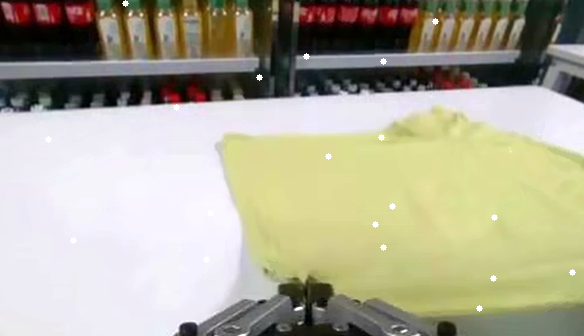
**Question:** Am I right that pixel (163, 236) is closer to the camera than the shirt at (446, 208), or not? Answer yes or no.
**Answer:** yes

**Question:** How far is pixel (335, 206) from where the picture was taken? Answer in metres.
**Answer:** 0.447 metres

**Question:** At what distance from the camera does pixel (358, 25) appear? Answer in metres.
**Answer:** 1.257 metres

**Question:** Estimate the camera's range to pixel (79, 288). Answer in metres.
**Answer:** 0.322 metres

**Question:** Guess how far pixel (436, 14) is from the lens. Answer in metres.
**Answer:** 1.323 metres

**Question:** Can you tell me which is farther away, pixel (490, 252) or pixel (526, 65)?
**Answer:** pixel (526, 65)

